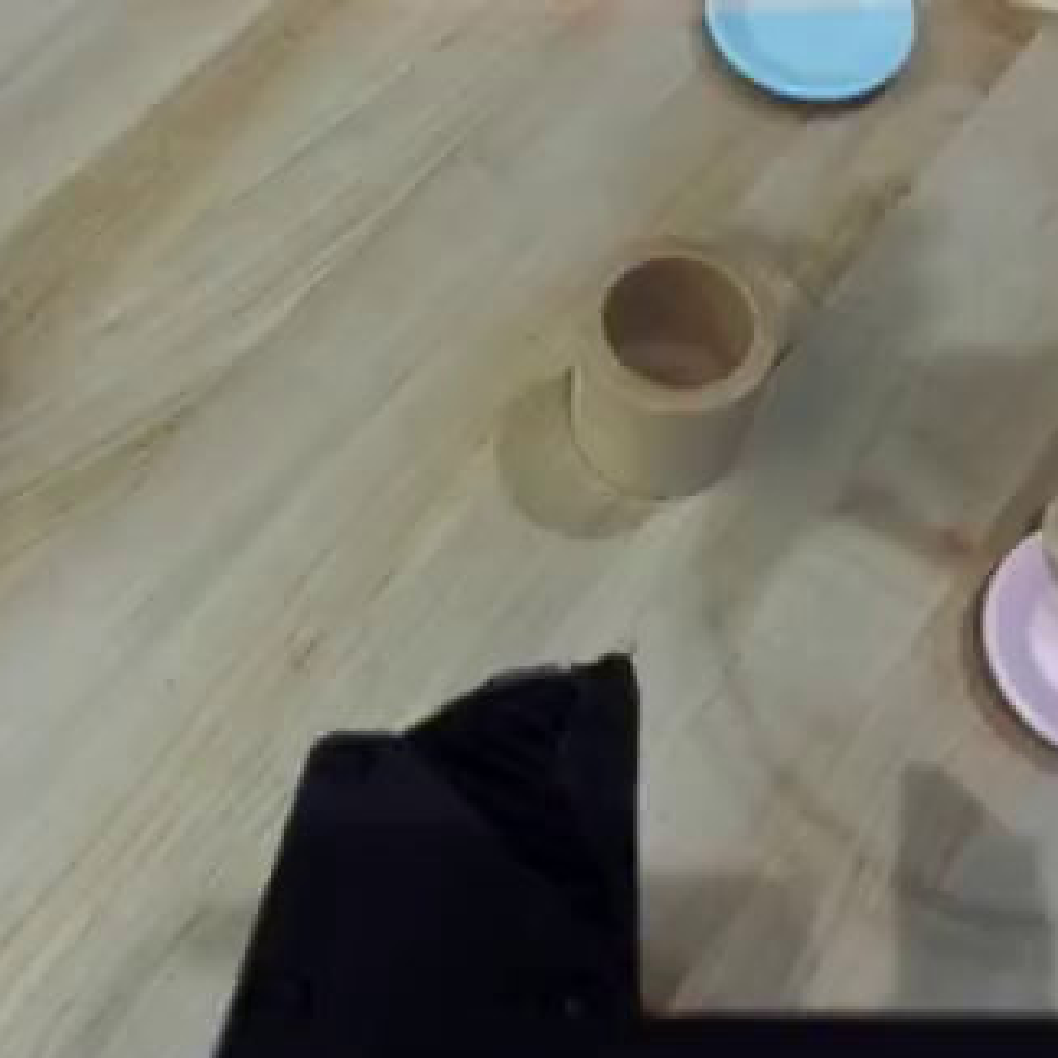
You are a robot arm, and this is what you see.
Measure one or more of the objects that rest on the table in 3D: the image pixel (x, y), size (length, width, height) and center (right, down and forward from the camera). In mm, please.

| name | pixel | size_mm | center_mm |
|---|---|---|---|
| wooden cup | [677, 351] | [60, 53, 58] | [43, -44, 365] |

